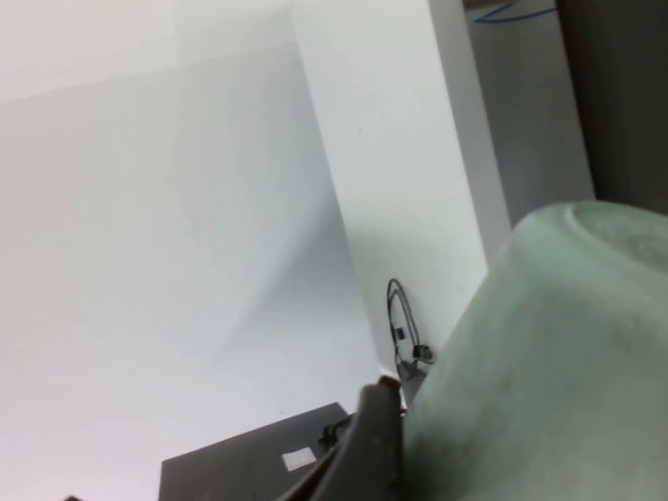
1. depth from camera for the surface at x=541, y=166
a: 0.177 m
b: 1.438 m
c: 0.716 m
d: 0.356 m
c
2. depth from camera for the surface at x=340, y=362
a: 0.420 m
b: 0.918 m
b
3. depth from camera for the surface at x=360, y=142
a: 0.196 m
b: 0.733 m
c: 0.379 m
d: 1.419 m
b
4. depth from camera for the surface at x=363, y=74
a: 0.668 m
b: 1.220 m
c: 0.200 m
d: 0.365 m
a
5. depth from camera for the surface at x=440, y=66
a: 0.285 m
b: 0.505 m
b
